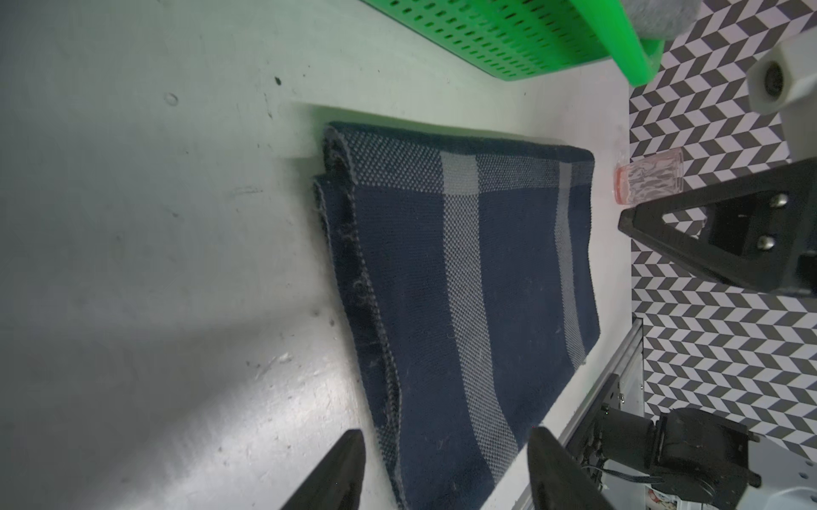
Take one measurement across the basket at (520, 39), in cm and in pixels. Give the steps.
True size ≈ 16.4 cm
Edges: (420, 33), (663, 45)
Apparent size = sqrt((663 - 420)^2 + (45 - 33)^2) = 243 px
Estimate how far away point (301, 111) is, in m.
0.13
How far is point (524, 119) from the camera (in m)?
0.28
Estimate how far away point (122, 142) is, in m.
0.09
